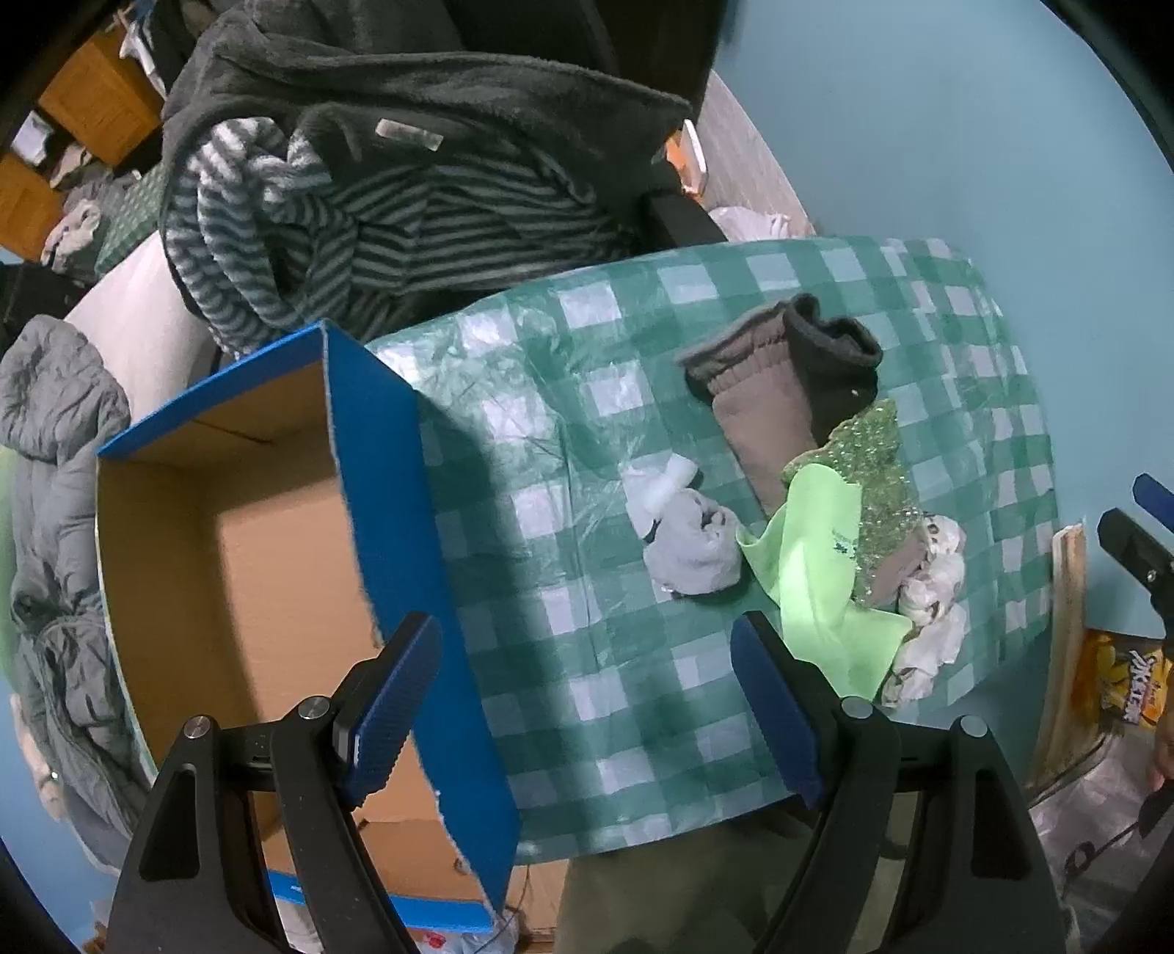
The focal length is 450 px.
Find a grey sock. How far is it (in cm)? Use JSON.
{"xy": [695, 555], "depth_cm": 21.3}
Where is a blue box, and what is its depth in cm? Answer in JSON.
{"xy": [266, 525], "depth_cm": 27.0}
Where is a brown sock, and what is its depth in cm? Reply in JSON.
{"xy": [743, 369], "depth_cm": 22.4}
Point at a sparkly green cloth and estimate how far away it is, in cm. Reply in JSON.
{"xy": [862, 448], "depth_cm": 20.7}
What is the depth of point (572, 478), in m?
0.271
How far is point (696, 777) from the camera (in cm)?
25.4
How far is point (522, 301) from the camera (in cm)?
28.0
